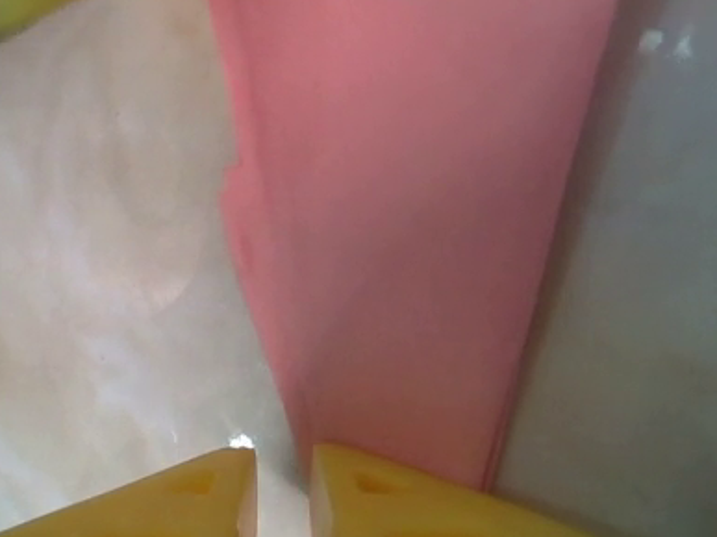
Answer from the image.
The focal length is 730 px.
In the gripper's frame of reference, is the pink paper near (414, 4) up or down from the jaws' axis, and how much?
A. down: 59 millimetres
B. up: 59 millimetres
B.
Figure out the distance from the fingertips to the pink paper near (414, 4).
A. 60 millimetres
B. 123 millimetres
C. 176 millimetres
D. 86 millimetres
A.
